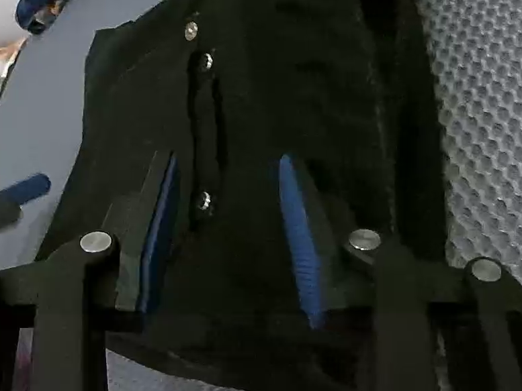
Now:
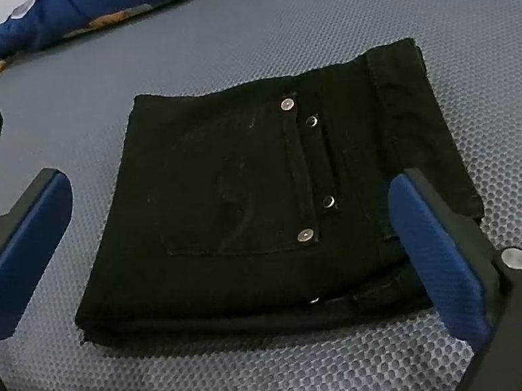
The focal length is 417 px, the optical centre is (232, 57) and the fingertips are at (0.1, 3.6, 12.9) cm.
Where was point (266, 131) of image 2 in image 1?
[174, 72]
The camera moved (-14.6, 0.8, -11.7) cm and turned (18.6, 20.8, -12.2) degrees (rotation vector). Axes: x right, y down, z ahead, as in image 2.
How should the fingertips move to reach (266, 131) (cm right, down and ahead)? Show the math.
In image 1: (174, 72)
Lens distortion: small
Corrected for the turn = (174, 72) rotated by (-18.6, -20.8, 12.2) degrees = (-26, 192)
Shift in x = -26 - 266 = -292 px
Pixels from centre = -26 - 232 = -258 px
Depth = (focal length × move right - pixels from centre × move ahead) / shift = (417 × (-14.6) - (-258) × (-11.7)) / (-292) = (-6088.2 - 3018.6) / (-292) = -9106.8 / (-292) = 31.2 cm
Right of the camera = (x - centre x) × depth / focal length = (266 - 232) × 31.2 / 417 = 2.5 cm
Down from the camera = (y - centre y) × depth / focal length = (131 - 57) × 31.2 / 417 = 5.5 cm
Offset = (right, down, depth) - fingertips = (2.5, 5.5, 31.2) - (0.1, 3.6, 12.9) = (2.4, 1.9, 18.3) cm
Would closing now pinch that exact spot? no
